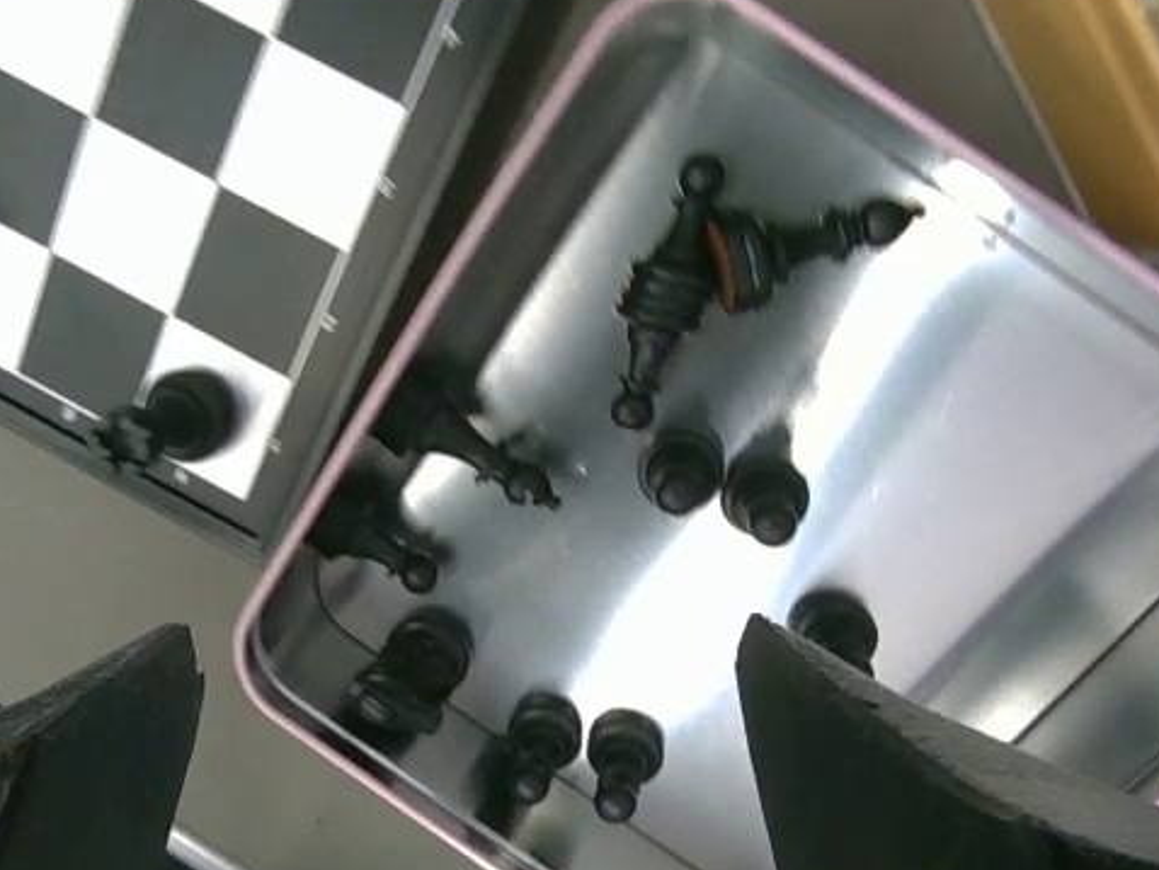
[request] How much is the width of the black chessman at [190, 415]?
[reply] 19 mm
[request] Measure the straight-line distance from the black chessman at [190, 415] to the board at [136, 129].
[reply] 70 mm
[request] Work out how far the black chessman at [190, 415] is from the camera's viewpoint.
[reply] 235 mm
